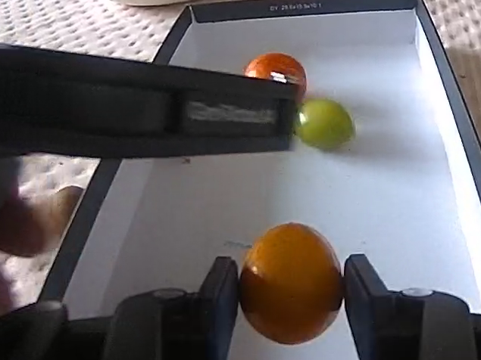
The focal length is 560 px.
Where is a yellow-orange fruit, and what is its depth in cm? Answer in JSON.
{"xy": [292, 293], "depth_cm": 13.1}
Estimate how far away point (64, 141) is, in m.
0.103
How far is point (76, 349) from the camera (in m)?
0.083
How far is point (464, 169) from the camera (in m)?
0.256
